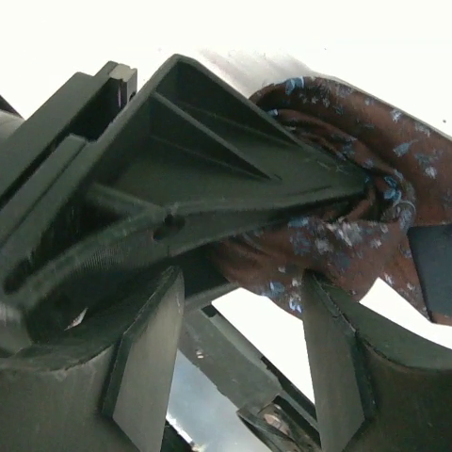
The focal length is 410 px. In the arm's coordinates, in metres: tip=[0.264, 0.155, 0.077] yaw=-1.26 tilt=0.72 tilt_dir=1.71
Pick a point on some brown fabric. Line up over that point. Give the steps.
Brown fabric: pixel (436, 185)
Spot straight below the gripper: (334, 192)
Gap right in the picture: about 0.042 m
Gap up in the picture: about 0.032 m
Picture right, in the arm's axes = (cos(yaw), sin(yaw)) = (cos(-1.26), sin(-1.26)) = (0.306, -0.952)
Picture up, in the arm's axes = (-sin(yaw), cos(yaw)) = (0.952, 0.306)
Move = gap right * picture right + gap up * picture up = 0.042 * (0.306, -0.952) + 0.032 * (0.952, 0.306) = (0.043, -0.030) m
New position = tip + move = (0.264, 0.155) + (0.043, -0.030) = (0.307, 0.125) m
Distance to move = sqrt(0.043^2 + (-0.030)^2) = 0.052 m
Lined up already (within 0.02 m)? 0.052 >= 0.02, so no
